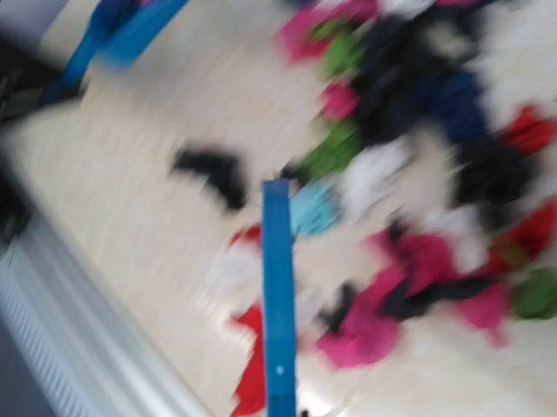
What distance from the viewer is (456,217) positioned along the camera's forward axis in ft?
0.952

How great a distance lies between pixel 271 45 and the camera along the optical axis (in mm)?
408

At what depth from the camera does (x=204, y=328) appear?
353 mm

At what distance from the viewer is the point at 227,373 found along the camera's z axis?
1.092ft

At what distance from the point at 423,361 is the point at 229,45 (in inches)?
13.48

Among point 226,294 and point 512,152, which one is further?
point 226,294

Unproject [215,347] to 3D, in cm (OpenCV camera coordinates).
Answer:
(-4.7, 11.1, 34.4)

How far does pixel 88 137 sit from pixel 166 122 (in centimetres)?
12.2

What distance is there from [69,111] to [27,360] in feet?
1.012

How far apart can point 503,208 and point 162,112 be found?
1.102 feet

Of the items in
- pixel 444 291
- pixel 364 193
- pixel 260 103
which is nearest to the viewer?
pixel 444 291

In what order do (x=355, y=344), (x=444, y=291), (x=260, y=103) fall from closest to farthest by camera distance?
(x=444, y=291), (x=355, y=344), (x=260, y=103)

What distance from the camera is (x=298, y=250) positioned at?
13.20 inches

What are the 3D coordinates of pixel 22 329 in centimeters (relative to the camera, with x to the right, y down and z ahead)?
(-29.0, 13.9, 45.9)

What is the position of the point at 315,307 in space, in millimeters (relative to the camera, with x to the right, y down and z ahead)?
(30, 71, 316)

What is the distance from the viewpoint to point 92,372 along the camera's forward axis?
0.394 meters

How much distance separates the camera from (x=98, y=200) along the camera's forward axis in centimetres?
45.5

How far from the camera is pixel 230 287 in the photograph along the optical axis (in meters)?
0.353

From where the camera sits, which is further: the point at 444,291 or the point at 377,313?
the point at 377,313

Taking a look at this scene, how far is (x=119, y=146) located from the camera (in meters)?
0.464

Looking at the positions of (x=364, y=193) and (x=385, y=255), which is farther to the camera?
(x=364, y=193)

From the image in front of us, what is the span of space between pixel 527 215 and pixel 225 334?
0.238 m

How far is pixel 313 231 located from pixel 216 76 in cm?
19.9
